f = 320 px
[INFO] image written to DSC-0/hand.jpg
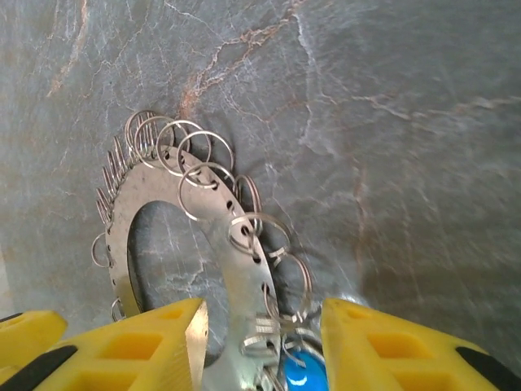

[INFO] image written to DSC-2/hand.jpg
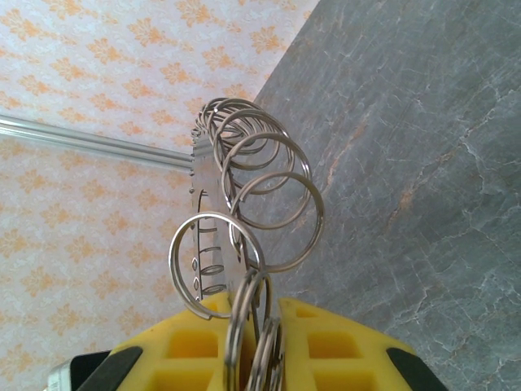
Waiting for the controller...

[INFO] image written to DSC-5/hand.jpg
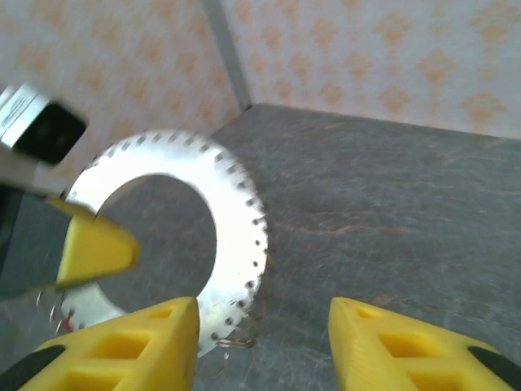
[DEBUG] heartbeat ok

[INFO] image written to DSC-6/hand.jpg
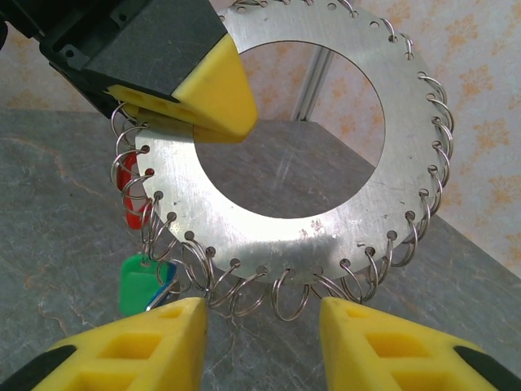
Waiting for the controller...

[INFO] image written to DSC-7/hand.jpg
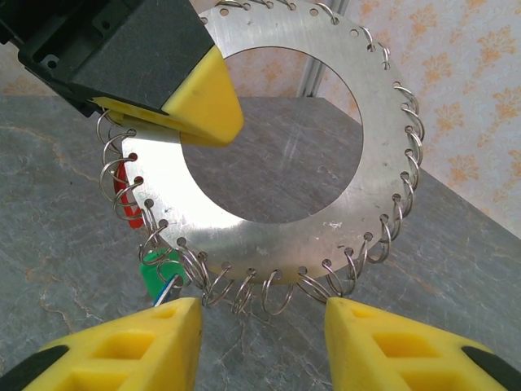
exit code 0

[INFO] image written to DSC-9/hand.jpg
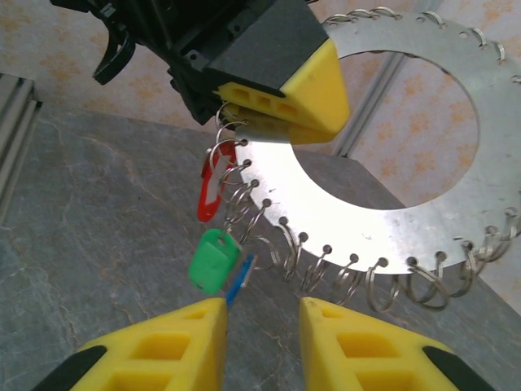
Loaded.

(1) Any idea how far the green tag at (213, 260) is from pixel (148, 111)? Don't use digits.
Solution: Five hundred seventy-nine millimetres.
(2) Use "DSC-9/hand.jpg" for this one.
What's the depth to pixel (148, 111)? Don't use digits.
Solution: Six hundred fifty-one millimetres.
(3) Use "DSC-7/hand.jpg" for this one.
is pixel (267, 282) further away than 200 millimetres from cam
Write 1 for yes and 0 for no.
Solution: 0
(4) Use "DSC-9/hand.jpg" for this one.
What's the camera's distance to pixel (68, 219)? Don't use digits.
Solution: Three hundred thirty-four millimetres.
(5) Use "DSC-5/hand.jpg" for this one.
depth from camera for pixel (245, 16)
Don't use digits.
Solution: Seven hundred twenty-seven millimetres.
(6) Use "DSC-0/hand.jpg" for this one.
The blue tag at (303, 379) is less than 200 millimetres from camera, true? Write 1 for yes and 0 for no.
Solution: 1
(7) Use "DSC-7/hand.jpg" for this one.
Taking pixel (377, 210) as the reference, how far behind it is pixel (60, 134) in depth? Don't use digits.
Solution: Two hundred eighty-one millimetres.
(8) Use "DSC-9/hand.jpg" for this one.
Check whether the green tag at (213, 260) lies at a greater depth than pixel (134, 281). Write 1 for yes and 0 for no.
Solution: 0
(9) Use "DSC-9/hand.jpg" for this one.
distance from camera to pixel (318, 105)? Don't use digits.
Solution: One hundred forty-six millimetres.
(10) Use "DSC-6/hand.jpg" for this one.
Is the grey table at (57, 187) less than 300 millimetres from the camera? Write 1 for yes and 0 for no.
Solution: 0
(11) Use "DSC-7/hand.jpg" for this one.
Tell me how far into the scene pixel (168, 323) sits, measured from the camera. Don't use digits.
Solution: Seventy-four millimetres.
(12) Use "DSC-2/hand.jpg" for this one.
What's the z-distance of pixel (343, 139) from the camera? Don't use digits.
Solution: Three hundred fifty-three millimetres.
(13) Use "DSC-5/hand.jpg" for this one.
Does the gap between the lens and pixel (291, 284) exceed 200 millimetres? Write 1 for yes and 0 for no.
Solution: 1
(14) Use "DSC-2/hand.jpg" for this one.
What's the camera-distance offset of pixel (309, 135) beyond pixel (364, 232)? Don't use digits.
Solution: One hundred twenty-two millimetres.
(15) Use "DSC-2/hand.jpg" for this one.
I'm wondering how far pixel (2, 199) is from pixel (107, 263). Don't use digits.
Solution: Two hundred fifty millimetres.
